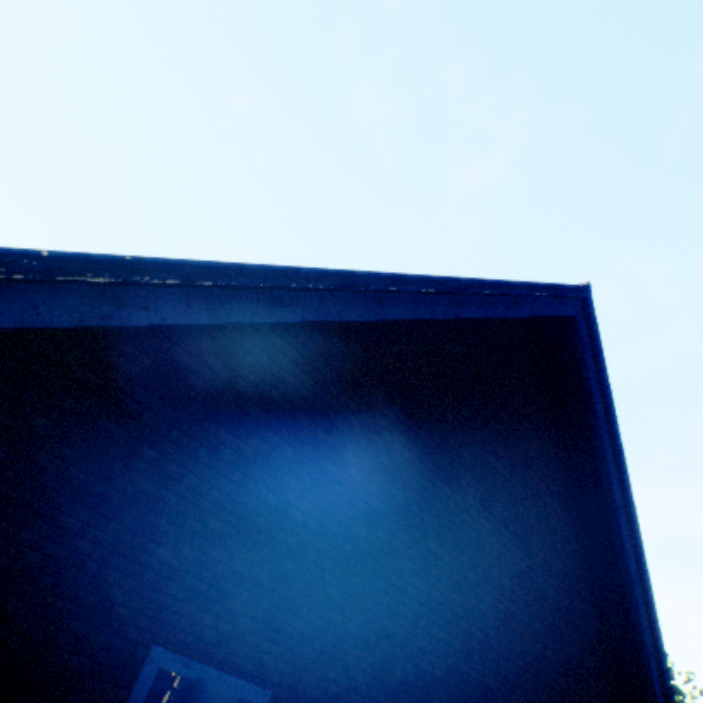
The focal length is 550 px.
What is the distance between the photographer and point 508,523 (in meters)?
6.15

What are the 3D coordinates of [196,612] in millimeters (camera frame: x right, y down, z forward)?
(-987, 1675, 3264)

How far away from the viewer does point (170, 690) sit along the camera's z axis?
12.9m

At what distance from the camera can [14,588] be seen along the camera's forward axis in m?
2.55

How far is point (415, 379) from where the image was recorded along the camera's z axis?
5284mm

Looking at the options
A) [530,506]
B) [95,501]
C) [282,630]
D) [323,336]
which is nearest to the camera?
[95,501]

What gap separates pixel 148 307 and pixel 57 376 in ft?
2.24

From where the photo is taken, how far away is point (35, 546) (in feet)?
8.70

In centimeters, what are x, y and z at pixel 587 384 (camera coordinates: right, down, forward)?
(277, 44, 690)

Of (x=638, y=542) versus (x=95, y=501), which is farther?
(x=638, y=542)

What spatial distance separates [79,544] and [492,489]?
4.41 metres

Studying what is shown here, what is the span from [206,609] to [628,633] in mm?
6570

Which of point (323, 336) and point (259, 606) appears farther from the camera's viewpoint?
point (323, 336)

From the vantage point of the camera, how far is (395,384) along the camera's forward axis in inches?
199

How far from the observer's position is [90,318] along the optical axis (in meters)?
2.58

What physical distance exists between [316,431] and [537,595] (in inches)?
155

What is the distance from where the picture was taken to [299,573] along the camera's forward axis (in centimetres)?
392

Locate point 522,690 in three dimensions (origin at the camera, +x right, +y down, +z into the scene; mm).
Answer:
(1858, 3719, 5906)

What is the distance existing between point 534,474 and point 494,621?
5.95 ft

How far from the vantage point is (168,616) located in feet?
10.3

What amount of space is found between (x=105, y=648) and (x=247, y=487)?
4.35 ft

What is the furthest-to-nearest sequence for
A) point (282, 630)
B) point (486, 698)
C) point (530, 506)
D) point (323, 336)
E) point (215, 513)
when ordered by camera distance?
1. point (530, 506)
2. point (486, 698)
3. point (323, 336)
4. point (282, 630)
5. point (215, 513)

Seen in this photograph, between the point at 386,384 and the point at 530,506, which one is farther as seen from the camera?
the point at 530,506
